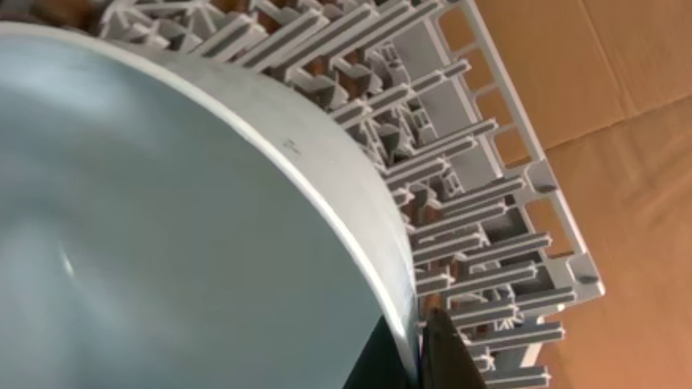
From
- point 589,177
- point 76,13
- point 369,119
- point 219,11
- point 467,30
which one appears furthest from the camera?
point 589,177

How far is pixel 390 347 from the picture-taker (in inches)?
3.17

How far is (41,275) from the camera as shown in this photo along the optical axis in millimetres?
144

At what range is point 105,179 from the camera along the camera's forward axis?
0.138 m

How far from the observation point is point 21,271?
142 millimetres

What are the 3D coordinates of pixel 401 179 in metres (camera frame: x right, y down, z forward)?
(0.044, -0.012, 0.397)

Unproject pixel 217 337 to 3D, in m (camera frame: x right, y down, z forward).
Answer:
(-0.036, 0.040, 0.153)

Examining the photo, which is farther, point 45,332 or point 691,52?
point 691,52

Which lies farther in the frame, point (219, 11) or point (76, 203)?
point (219, 11)

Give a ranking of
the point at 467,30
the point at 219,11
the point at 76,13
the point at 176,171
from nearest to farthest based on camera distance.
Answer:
1. the point at 176,171
2. the point at 76,13
3. the point at 219,11
4. the point at 467,30

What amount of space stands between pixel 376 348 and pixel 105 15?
0.252 m

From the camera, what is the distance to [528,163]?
453mm

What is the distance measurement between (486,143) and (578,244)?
125 mm

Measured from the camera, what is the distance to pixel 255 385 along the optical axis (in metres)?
0.150

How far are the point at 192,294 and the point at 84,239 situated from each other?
0.104 ft

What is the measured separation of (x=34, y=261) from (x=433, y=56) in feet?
1.246

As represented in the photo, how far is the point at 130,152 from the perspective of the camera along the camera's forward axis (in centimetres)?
13.2

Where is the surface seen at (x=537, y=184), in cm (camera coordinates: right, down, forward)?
(17.6, -0.9, 45.6)

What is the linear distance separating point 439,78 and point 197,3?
0.545 feet

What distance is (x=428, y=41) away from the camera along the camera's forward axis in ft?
1.490

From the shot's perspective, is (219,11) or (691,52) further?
(691,52)

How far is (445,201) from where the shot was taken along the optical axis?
456 mm

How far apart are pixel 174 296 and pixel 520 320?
414 mm
